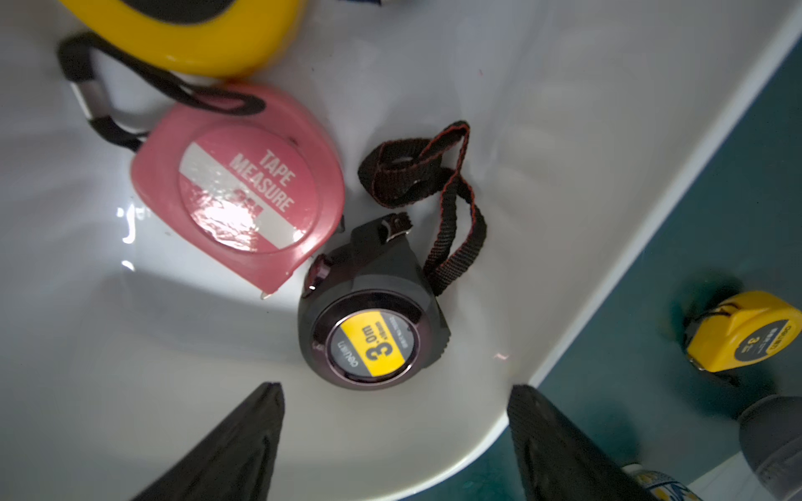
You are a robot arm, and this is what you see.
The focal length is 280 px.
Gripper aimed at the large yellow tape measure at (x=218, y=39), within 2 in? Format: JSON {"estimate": false}
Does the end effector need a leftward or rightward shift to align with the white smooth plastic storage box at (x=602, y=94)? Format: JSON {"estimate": "right"}
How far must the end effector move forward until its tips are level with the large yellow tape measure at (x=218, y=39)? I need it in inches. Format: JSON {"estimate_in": 0.7}
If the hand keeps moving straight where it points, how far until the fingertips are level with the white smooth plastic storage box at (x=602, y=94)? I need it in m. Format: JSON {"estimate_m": 0.032}
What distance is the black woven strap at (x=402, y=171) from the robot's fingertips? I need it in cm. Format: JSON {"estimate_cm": 7.7}
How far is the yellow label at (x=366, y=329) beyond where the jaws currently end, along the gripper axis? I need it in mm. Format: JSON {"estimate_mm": 18}
